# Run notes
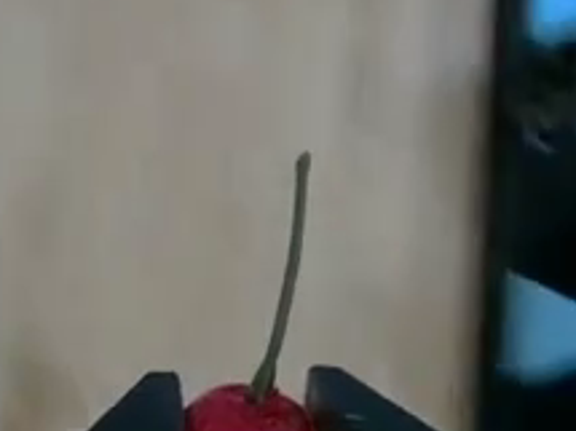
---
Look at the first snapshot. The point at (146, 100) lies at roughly 374 mm from the camera.
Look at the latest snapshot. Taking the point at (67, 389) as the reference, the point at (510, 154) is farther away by 185 mm.
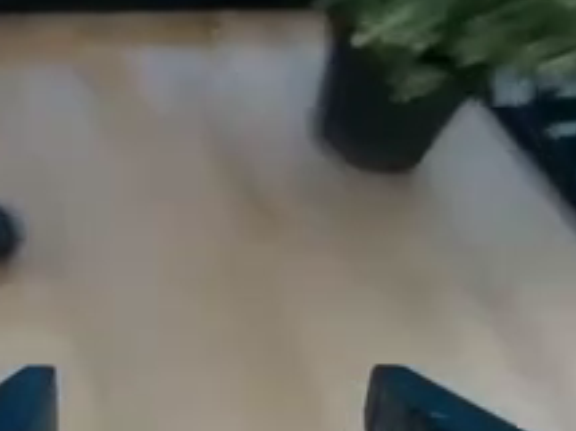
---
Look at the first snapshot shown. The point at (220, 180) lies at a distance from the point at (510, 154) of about 194 mm.
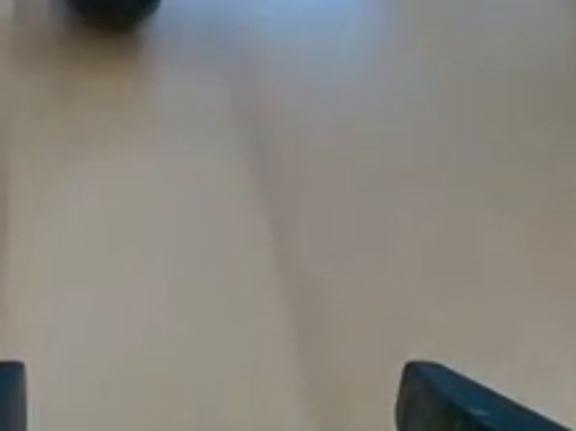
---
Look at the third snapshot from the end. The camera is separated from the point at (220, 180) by 391 mm.
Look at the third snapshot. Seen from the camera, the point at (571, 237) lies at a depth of 183 mm.
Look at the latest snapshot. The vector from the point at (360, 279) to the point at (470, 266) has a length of 23 mm.
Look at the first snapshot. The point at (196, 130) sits 388 mm from the camera.
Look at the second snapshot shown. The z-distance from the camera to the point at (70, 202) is 407 mm.
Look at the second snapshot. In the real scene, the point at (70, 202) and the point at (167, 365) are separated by 102 mm, point to point.
